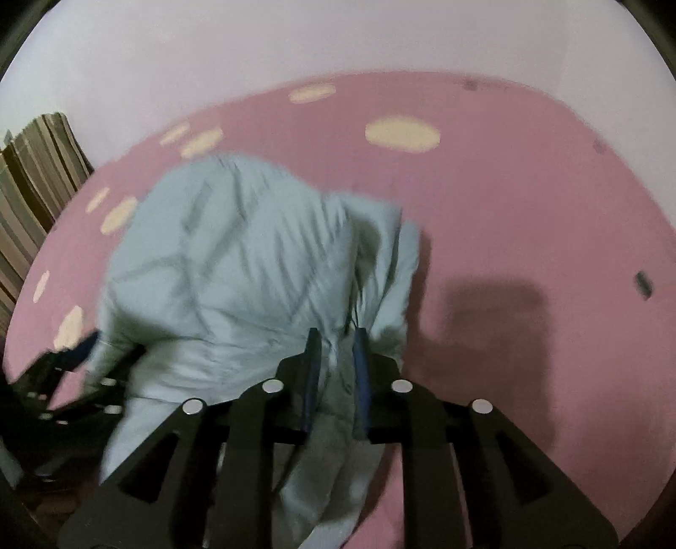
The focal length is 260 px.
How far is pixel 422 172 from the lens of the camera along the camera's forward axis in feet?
0.931

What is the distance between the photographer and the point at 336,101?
444mm

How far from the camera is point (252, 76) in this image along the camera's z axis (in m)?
0.524

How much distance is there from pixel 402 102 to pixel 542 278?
0.410 meters

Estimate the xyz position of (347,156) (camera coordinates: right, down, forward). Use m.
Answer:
(0.014, -0.159, 0.320)

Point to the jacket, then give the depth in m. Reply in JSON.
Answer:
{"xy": [233, 262], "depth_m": 0.143}

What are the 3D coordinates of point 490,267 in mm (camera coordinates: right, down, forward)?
(135, -9, 204)

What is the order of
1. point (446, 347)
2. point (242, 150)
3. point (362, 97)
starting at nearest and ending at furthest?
point (446, 347), point (242, 150), point (362, 97)

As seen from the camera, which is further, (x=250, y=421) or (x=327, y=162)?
(x=327, y=162)

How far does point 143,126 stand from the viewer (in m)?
0.592

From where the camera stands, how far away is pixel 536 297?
0.593 ft

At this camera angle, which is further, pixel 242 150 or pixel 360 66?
pixel 360 66

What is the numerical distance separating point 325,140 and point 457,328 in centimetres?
31.4

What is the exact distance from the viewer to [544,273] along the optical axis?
19.1 centimetres

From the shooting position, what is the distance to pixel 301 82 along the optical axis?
55.1cm

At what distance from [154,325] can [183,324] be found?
1.13 inches

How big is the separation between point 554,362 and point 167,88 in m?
0.995

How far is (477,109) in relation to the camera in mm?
384
